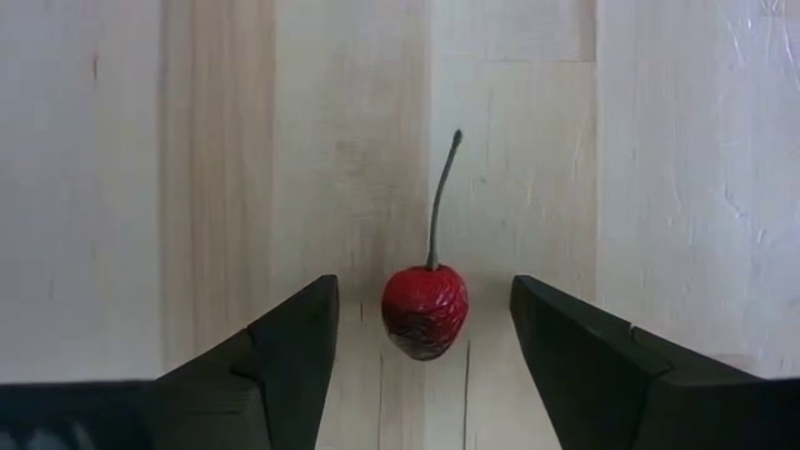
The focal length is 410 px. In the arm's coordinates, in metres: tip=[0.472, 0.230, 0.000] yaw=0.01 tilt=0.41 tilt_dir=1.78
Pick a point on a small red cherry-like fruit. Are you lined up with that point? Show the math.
Small red cherry-like fruit: at (423, 305)
Where the gripper would land: (436, 292)
Offset right in the image ≈ -0.003 m
Offset up in the image ≈ -0.001 m
Image right, in the arm's axes = (cos(yaw), sin(yaw)) = (cos(0.01), sin(0.01)) = (1.000, 0.010)
Image up, in the arm's axes = (-sin(yaw), cos(yaw)) = (-0.010, 1.000)
Move = offset right × image right + offset up × image up = -0.003 × (1.000, 0.010) + (-0.001) × (-0.010, 1.000) = (-0.003, -0.001) m
Target = tip + move = (0.472, 0.230) + (-0.003, -0.001) = (0.469, 0.229) m
Length of the move = √((-0.003)² + (-0.001)²) = 0.003 m
Lined up (within 0.02 m)? 0.003 < 0.02, so yes
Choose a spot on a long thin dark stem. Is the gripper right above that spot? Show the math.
Long thin dark stem: at (431, 264)
Where the gripper would land: (436, 292)
Offset right in the image ≈ -0.001 m
Offset up in the image ≈ 0.007 m
Image right, in the arm's axes = (cos(yaw), sin(yaw)) = (cos(0.01), sin(0.01)) = (1.000, 0.010)
Image up, in the arm's axes = (-sin(yaw), cos(yaw)) = (-0.010, 1.000)
Move = offset right × image right + offset up × image up = -0.001 × (1.000, 0.010) + 0.007 × (-0.010, 1.000) = (-0.001, 0.007) m
Target = tip + move = (0.472, 0.230) + (-0.001, 0.007) = (0.471, 0.237) m
Length of the move = √((-0.001)² + 0.007²) = 0.007 m
Lined up (within 0.02 m)? 0.007 < 0.02, so yes
